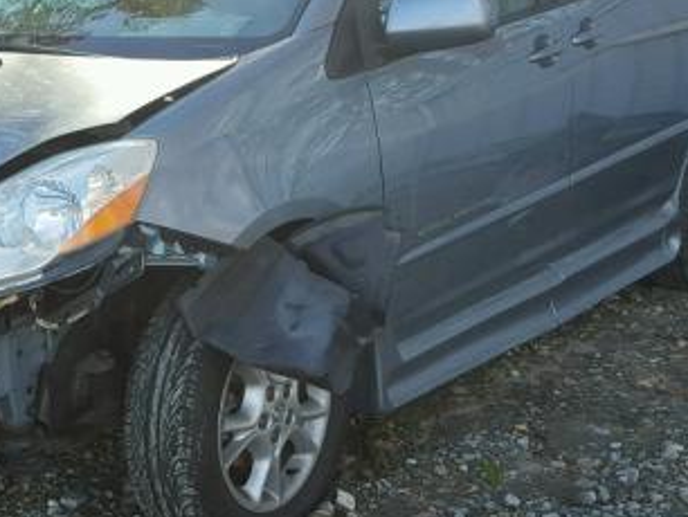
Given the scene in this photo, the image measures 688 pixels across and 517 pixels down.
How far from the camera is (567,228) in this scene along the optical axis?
4.26 meters

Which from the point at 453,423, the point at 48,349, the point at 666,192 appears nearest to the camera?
the point at 48,349

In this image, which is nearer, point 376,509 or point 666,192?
point 376,509

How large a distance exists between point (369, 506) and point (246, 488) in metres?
0.49

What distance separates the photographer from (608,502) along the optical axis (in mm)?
3727

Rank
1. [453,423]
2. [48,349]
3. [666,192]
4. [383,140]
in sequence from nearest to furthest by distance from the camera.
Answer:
[48,349]
[383,140]
[453,423]
[666,192]

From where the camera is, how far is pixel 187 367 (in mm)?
2961

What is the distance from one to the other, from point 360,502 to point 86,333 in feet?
3.67

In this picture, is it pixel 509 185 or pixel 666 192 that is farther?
pixel 666 192

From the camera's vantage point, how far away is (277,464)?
3315 mm

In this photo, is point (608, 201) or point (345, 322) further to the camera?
point (608, 201)

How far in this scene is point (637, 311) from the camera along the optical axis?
5312 millimetres

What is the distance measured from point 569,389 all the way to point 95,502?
1761 mm

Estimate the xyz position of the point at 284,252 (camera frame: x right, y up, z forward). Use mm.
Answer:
(-144, 14, 3100)

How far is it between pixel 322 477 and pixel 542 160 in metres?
1.23

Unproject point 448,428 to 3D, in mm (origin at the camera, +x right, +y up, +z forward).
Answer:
(323, -530, 4123)

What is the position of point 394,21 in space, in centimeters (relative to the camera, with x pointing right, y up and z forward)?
(13, 60, 327)

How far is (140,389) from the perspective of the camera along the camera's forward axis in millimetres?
2945

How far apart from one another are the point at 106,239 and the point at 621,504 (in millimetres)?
1765

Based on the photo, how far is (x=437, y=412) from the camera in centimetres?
424

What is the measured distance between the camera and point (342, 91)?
10.6 ft

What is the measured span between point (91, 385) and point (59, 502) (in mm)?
716

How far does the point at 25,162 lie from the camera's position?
9.08ft
